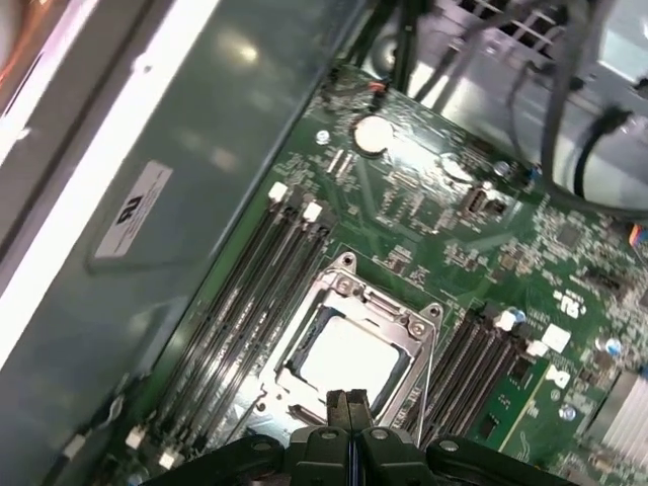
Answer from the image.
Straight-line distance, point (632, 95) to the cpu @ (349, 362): 0.171m.
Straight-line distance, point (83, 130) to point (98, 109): 0.005m.
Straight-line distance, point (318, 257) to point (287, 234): 0.022m.
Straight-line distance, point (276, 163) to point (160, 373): 0.134m.
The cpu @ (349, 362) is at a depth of 0.216m.
